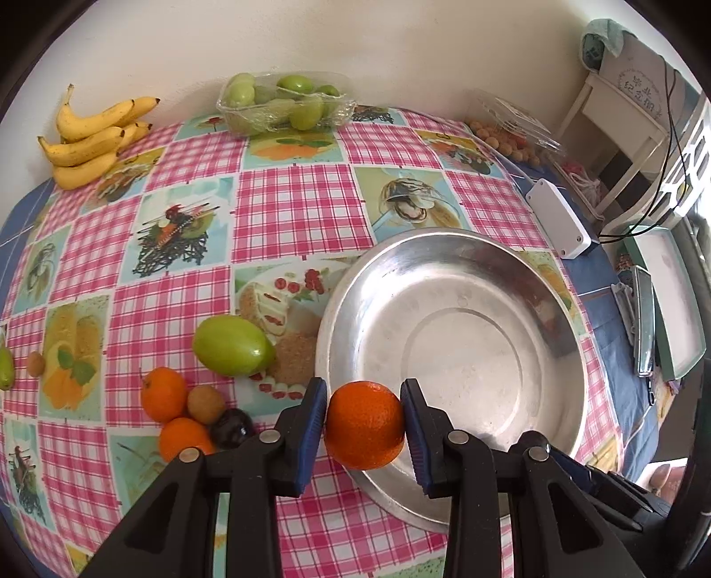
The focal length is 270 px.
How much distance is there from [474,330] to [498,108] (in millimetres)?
394

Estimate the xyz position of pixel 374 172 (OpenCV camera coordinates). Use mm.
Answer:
(16, -162, 285)

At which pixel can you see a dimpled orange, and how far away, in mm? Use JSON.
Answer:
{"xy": [365, 426], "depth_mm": 99}

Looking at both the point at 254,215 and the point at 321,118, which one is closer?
the point at 254,215

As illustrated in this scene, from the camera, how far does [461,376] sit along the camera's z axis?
20.3 cm

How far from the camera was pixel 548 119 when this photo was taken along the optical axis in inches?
15.56

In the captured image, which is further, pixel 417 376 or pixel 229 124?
pixel 229 124

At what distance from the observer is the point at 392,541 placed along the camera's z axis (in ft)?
0.463

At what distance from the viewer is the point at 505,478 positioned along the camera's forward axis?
61 millimetres

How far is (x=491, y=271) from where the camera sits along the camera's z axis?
0.238 metres

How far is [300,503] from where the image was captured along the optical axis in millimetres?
146

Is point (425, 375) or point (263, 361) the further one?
point (425, 375)

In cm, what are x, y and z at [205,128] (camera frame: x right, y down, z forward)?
(-23.7, -28.2, 29.5)

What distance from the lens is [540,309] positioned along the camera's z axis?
226mm

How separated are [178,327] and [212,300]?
36 millimetres

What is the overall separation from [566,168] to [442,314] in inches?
22.56

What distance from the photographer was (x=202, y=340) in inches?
5.85

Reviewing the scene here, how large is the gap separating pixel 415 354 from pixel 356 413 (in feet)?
0.368
